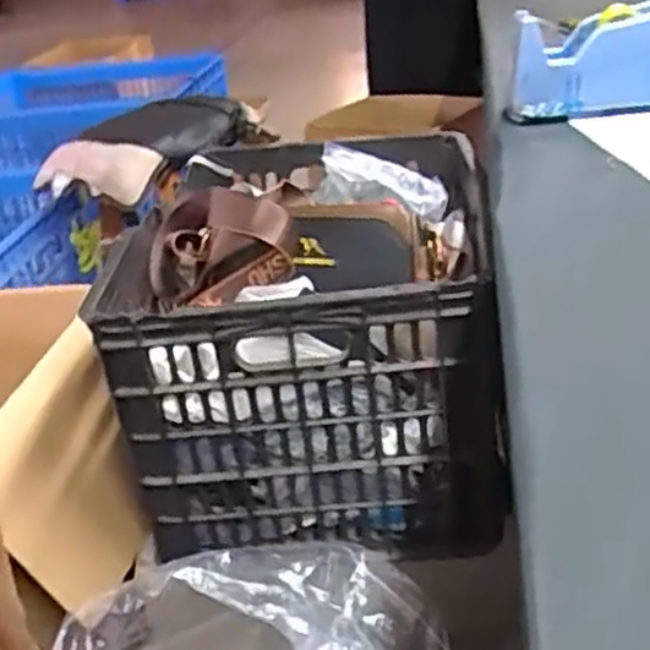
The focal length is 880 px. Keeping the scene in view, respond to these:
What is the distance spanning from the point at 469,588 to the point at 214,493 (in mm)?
319

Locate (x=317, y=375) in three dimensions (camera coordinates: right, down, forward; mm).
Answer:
(-6, 42, 733)

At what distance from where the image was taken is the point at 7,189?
6.370ft

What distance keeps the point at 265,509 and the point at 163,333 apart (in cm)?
20.4

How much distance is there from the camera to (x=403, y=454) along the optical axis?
2.540 ft

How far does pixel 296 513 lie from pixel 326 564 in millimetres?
56

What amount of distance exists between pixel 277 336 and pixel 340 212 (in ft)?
0.564

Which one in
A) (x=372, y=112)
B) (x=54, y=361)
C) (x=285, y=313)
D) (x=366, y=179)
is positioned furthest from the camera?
(x=372, y=112)

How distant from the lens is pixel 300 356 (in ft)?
2.400

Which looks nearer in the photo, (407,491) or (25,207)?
(407,491)

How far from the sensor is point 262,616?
0.735 meters

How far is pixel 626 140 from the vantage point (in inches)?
35.14

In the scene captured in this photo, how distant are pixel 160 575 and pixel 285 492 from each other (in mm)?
129

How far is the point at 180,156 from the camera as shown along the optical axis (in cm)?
156.4

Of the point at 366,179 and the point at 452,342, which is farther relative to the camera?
the point at 366,179

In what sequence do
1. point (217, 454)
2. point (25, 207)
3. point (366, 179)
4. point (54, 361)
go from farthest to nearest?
point (25, 207) > point (366, 179) > point (54, 361) > point (217, 454)

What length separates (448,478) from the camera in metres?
0.785

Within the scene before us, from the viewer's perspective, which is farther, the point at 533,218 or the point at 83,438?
the point at 83,438

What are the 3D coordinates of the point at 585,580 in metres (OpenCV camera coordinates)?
(0.201, 0.198, 0.672)

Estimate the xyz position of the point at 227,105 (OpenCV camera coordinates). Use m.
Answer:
(-0.180, -0.402, 1.615)

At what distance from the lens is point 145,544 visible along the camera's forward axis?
87.1 centimetres

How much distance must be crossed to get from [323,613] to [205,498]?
0.148 meters

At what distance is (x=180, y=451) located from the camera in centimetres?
77.0
